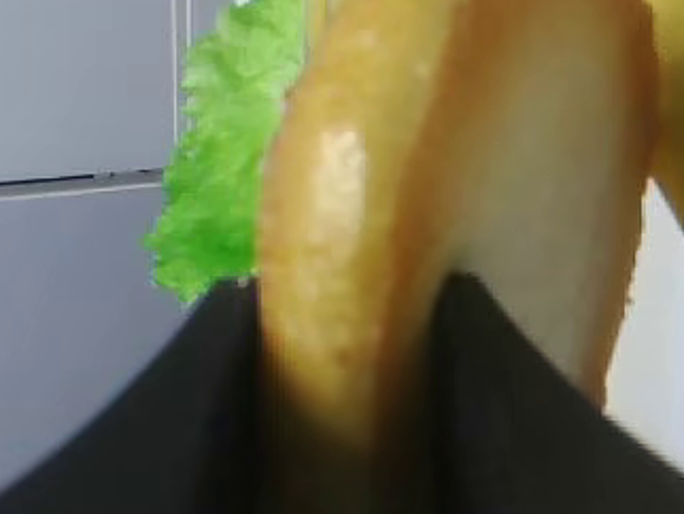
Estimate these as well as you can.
The estimated depth of the spot at x=513, y=149 from the camera is 12 cm.
Along the camera's viewing axis, the spot at x=523, y=357 is 10 cm out.
Taking depth into account, the spot at x=640, y=128 and the spot at x=217, y=75 are 23 cm apart.
The distance from the camera to the spot at x=640, y=128 is 15 cm.
The depth of the spot at x=217, y=75 is 36 cm.
From the lens, the spot at x=665, y=39 is about 16 cm away.
